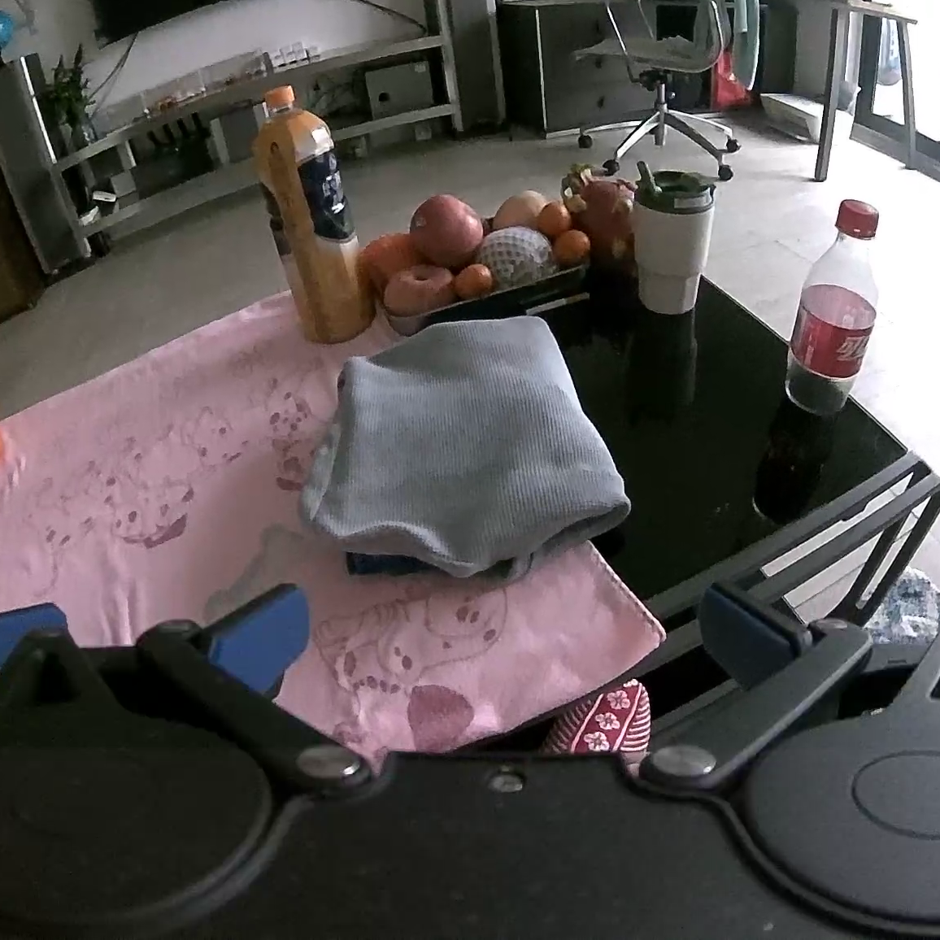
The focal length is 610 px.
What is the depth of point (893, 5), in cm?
157.4
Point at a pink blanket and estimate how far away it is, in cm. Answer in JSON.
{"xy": [141, 498], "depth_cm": 51.9}
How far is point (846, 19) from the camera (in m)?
1.479
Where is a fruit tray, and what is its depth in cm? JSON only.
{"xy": [566, 285], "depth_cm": 66.6}
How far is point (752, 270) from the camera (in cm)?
140.8
